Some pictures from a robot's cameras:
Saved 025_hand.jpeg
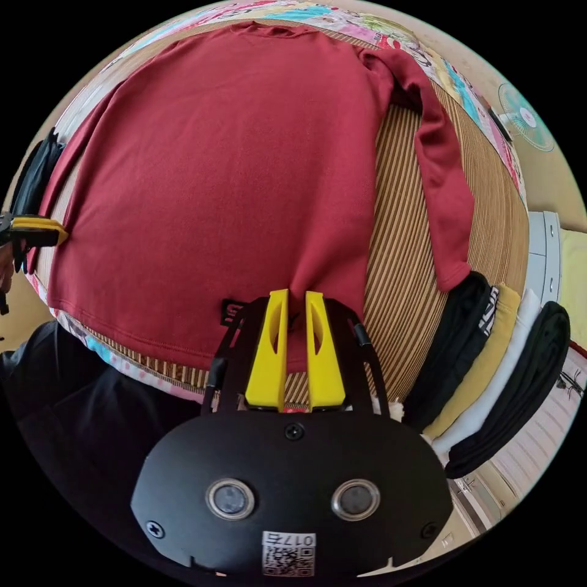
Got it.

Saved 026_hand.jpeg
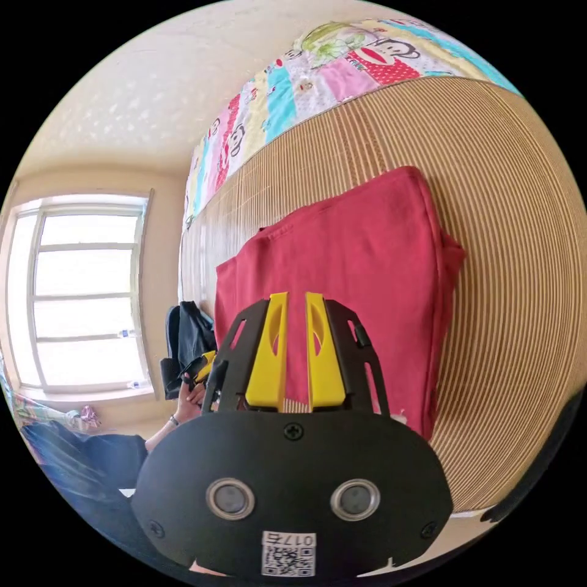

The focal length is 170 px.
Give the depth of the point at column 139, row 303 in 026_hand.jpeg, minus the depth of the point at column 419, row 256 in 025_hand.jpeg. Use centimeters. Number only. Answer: 103.0
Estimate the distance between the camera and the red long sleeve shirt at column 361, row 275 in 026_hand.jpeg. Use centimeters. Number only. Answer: 23.0
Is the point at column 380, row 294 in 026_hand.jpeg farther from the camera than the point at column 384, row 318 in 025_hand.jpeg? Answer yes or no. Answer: Yes.
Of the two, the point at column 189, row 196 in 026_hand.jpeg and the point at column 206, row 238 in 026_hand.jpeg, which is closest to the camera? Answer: point at column 206, row 238 in 026_hand.jpeg
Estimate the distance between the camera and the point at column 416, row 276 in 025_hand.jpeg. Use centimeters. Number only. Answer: 17.7
